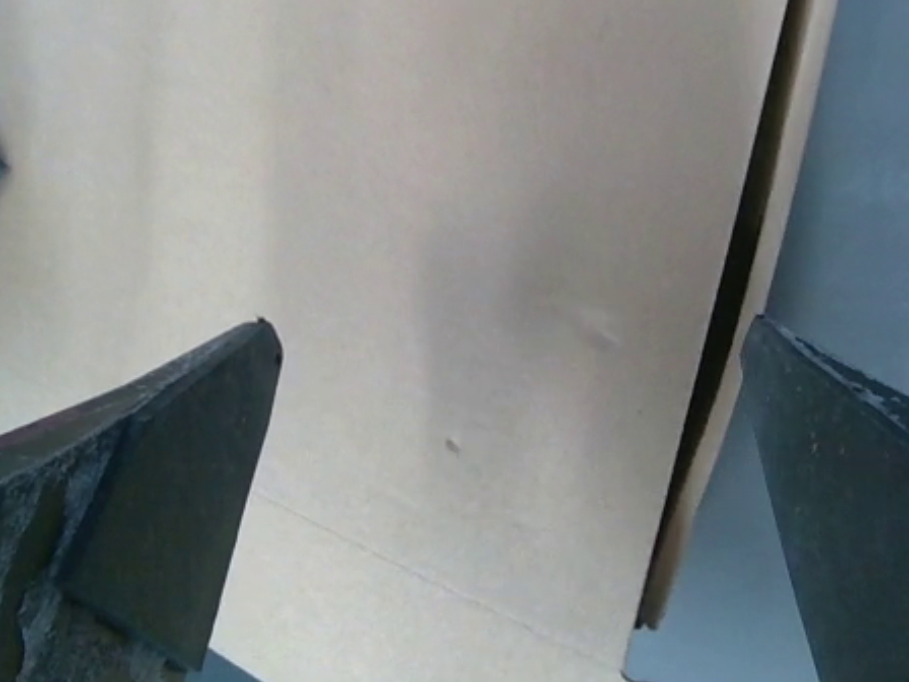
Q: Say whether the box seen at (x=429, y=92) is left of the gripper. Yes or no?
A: Yes
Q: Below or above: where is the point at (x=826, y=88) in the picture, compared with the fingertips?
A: Above
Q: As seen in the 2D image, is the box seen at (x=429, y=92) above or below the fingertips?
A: Above
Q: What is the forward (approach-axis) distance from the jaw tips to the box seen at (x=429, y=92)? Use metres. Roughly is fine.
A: 0.07 m
